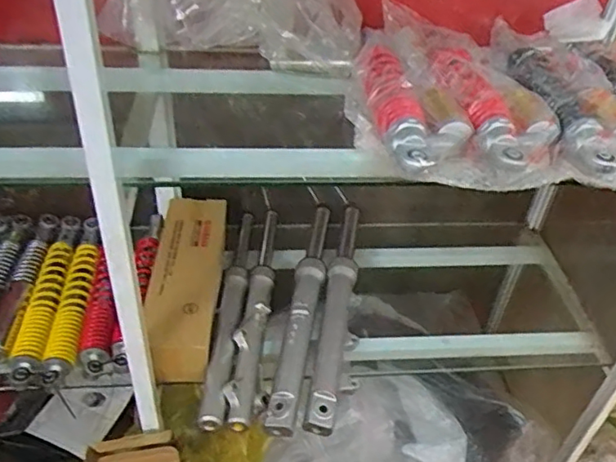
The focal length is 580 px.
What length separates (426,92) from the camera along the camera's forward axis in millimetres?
721

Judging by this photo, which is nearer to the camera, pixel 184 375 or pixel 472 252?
pixel 184 375

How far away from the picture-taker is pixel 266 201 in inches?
42.66

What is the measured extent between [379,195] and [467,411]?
438 mm

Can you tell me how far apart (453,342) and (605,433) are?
24.14 inches

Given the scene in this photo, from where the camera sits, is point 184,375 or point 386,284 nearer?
point 184,375

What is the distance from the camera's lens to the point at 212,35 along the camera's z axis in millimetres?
860

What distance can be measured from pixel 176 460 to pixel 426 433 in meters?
0.500

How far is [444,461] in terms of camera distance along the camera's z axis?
109.9 centimetres

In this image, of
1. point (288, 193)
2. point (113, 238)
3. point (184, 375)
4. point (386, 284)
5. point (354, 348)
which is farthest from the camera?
point (386, 284)

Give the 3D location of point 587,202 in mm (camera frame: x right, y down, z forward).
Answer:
(546, -57, 1122)

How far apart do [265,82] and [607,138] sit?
0.465m

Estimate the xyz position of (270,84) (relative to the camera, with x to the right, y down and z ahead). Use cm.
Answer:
(-5.7, -21.8, 85.7)

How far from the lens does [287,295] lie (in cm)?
93.4

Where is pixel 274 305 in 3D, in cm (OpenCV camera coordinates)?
(-5.5, 12.1, 92.8)

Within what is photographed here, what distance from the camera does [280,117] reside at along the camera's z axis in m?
0.902

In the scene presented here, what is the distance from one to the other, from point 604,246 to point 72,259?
98.9 cm

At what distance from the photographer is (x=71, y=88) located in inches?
31.41

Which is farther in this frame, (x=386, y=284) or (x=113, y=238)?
(x=386, y=284)

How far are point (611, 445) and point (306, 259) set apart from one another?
32.65 inches

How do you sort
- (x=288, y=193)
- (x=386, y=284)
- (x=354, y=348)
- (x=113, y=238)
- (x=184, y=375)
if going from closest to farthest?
(x=113, y=238) < (x=184, y=375) < (x=354, y=348) < (x=288, y=193) < (x=386, y=284)

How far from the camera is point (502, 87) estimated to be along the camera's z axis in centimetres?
72.1

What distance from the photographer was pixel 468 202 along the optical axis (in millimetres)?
1148
